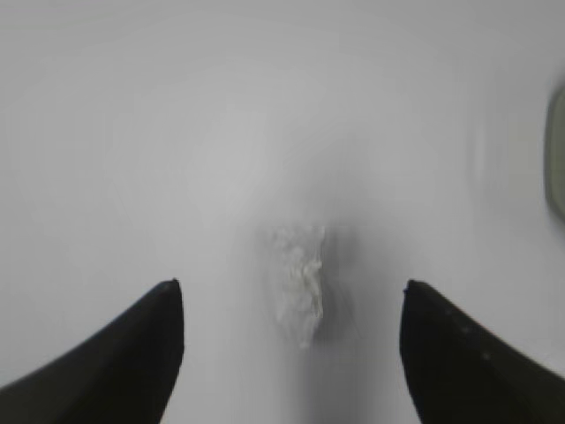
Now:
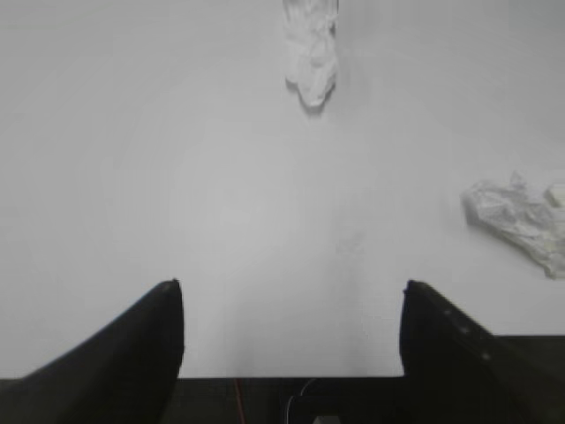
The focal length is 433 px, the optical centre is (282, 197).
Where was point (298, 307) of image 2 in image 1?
out of view
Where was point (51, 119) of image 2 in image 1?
hidden
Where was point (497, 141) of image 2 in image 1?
hidden
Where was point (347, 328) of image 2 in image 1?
out of view
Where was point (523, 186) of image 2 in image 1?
out of view
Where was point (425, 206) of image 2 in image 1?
out of view
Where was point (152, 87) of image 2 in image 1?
hidden
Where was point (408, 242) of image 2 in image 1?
out of view
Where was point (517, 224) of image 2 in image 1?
out of view
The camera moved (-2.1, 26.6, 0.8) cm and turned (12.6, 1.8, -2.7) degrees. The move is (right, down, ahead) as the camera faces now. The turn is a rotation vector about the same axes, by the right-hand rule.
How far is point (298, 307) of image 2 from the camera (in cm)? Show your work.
In image 1: out of view, so can't triangulate
Depth by eye: about 28.3 cm
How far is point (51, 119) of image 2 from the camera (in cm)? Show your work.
In image 1: hidden, so can't triangulate
Depth by eye: about 30.5 cm
